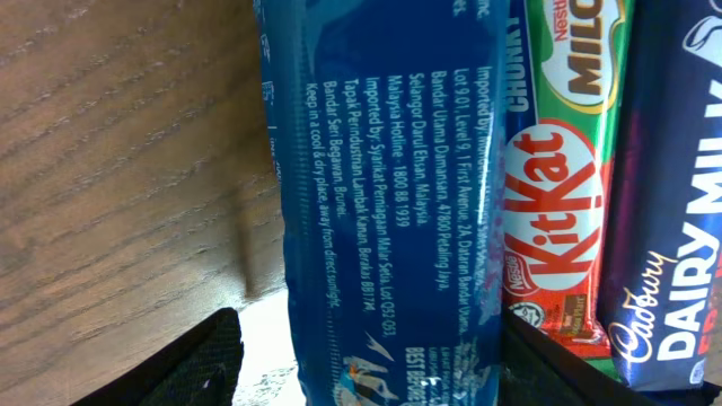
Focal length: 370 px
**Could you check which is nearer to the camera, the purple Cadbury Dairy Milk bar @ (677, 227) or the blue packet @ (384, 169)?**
the blue packet

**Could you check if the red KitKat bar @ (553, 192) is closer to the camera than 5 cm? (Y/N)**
N

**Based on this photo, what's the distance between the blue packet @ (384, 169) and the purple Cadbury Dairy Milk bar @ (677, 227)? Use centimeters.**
about 7.9 cm

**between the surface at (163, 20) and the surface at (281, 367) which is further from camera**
the surface at (281, 367)

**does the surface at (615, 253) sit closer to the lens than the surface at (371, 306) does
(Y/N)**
N

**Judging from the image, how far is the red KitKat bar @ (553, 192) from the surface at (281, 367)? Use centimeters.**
about 9.2 cm

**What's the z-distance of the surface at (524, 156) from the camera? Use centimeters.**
about 8.0 cm

